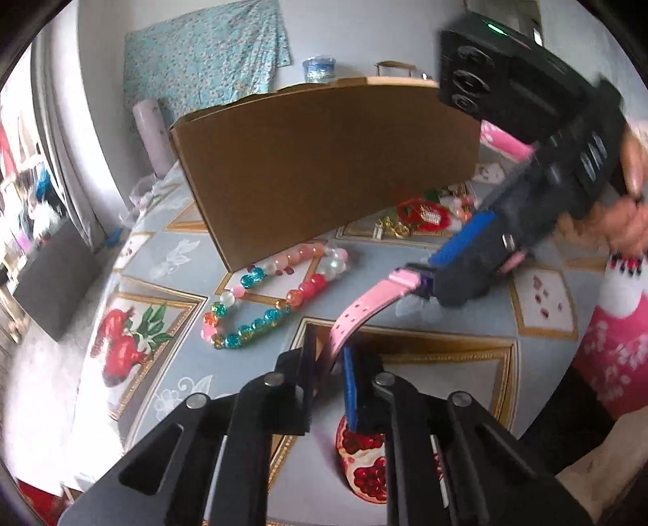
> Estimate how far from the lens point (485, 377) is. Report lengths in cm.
9.7 centimetres
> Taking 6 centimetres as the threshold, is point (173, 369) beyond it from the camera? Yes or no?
Yes
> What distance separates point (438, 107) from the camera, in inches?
6.9 inches
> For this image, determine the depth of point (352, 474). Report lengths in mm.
78 millimetres
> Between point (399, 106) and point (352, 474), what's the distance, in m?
0.236 metres
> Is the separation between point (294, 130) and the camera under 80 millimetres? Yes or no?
No
